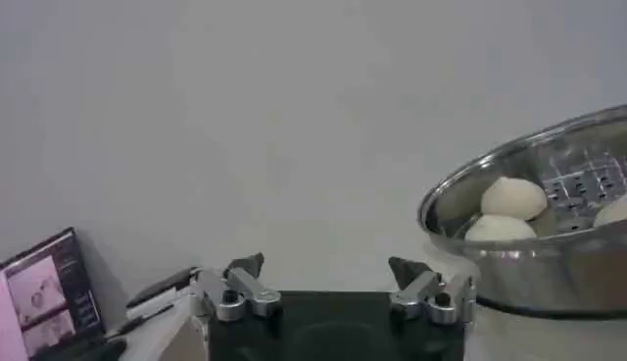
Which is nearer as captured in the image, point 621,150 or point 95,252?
point 621,150

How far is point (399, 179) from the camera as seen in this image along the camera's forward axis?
2.185ft

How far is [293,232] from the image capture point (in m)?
0.709

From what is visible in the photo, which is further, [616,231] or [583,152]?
[583,152]

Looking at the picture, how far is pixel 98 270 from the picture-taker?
2.465 feet

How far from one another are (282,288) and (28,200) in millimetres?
609

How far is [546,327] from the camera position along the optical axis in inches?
10.29

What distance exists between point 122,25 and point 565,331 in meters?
0.814

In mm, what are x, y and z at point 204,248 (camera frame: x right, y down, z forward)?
(-242, 153, 730)

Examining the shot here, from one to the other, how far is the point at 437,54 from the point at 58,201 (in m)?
0.866

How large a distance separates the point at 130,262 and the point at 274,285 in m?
0.339

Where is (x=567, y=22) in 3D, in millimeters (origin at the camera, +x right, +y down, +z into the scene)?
(458, -284, 574)

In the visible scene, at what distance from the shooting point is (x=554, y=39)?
22.93 inches

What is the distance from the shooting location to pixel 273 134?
665 millimetres

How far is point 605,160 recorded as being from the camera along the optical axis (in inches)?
15.96

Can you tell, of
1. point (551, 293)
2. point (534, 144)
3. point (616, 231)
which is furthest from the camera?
point (534, 144)

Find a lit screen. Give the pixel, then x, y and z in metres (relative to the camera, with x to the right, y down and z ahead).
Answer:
(49,293), at (-0.575, 0.247, 0.704)

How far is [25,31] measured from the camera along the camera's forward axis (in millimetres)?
651
